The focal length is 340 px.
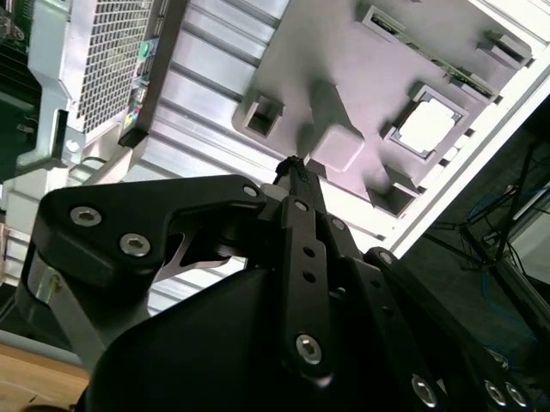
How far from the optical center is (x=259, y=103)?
13.24 inches

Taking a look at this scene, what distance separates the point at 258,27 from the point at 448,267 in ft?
4.946

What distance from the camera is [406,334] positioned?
0.265 ft

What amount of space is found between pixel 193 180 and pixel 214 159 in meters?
0.290

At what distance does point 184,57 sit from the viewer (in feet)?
1.094

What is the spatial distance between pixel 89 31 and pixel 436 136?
1.012 feet

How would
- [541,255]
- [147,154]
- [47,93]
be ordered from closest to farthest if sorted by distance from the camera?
[47,93], [147,154], [541,255]

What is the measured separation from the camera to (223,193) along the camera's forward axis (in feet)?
0.355

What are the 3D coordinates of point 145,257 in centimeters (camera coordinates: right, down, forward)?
(-2.8, 1.2, 7.4)

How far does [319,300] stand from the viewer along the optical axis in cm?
7.9

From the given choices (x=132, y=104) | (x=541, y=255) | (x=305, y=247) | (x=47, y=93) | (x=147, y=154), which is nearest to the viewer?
(x=305, y=247)

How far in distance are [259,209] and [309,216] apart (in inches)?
0.70

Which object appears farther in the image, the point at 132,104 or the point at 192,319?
the point at 132,104

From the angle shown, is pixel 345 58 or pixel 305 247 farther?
pixel 345 58

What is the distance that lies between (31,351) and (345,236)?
1.031 metres

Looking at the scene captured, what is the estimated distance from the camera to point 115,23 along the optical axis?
217 mm

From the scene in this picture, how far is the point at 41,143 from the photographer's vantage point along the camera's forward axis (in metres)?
0.220

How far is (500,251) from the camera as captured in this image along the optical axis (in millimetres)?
1065

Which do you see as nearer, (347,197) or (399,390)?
(399,390)

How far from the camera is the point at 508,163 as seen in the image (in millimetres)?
1256

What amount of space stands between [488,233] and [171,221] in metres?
1.570

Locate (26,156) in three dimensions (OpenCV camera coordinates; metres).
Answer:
(-0.166, -0.031, 0.225)

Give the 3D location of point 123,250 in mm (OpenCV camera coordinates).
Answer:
(-32, 10, 72)
